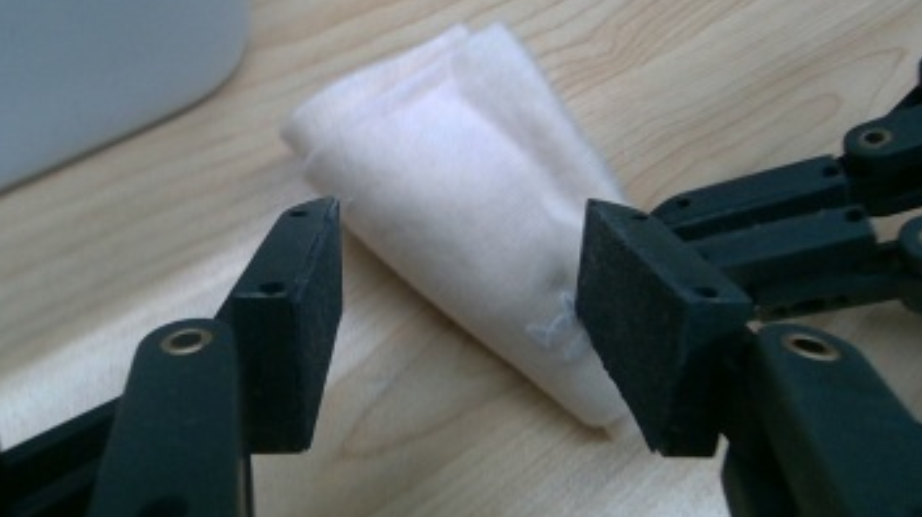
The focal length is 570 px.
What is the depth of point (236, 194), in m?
0.145
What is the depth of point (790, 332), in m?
0.065
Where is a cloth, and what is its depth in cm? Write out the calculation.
Position in the image: (440, 139)
Endpoints: (380, 63), (623, 409)
Apparent size = sqrt((623 - 380)**2 + (409 - 63)**2) = 423 px
Real size ~ 8.7 cm
Distance = focal length * real size / apparent size = 570 * 8.7 / 423 = 11.7 cm
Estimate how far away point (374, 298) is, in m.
0.134
